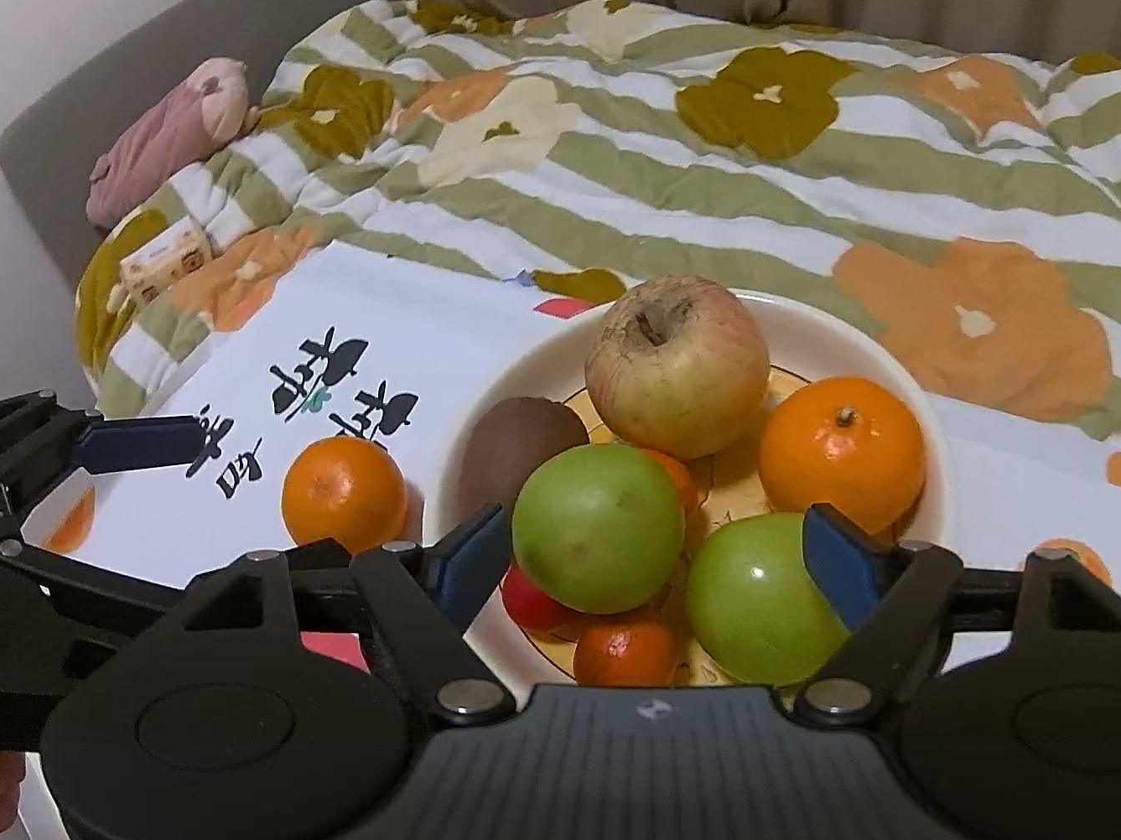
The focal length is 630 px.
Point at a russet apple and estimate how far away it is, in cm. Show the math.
Pixel: (677, 363)
Edges: (598, 333), (763, 399)
Apparent span = sqrt((763 - 598)^2 + (399 - 333)^2) = 178 px
Physical span ≈ 6.8 cm
Distance = focal length * physical span / apparent span = 630 * 6.8 / 178 = 24.1 cm
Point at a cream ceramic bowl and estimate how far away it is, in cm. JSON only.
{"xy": [812, 344], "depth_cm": 27.1}
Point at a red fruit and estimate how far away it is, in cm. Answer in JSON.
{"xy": [532, 609], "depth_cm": 20.6}
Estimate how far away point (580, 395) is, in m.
0.290
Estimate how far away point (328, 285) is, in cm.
40.2
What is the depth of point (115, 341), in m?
0.712
